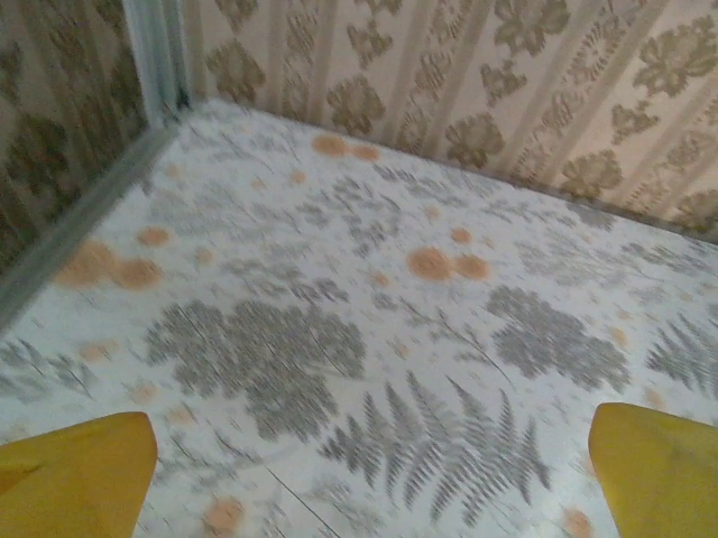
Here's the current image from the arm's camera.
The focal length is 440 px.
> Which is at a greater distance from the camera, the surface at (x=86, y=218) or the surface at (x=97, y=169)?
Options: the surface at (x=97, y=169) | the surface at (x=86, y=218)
the surface at (x=97, y=169)
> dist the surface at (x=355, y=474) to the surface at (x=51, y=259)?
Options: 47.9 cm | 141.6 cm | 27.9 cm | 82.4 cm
27.9 cm
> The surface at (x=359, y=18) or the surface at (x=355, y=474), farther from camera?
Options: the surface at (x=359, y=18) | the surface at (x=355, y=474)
the surface at (x=359, y=18)
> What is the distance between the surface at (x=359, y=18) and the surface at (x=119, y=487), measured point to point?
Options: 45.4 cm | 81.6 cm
45.4 cm
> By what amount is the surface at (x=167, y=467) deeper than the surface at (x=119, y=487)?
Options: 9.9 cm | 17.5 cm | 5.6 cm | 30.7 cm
17.5 cm
